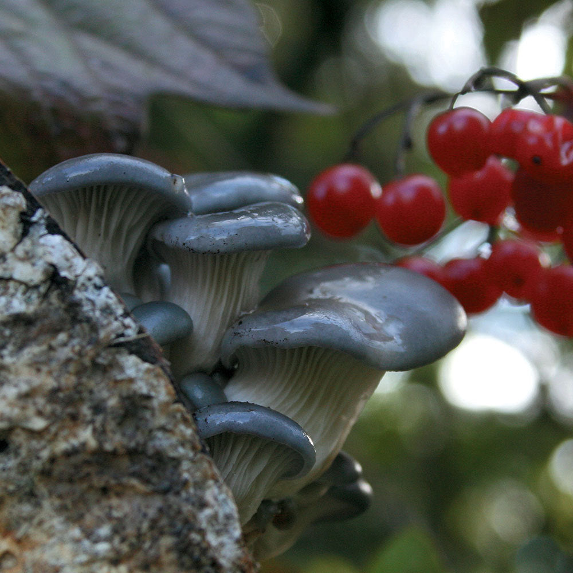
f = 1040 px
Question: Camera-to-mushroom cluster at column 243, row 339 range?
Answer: 4.9 inches

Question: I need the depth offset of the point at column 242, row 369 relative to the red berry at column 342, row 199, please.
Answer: -1.1 inches

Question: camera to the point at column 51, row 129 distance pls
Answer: 5.8 inches

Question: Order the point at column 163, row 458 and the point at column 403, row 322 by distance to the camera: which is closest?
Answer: the point at column 163, row 458

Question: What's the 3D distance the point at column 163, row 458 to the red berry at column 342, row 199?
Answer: 2.7 inches

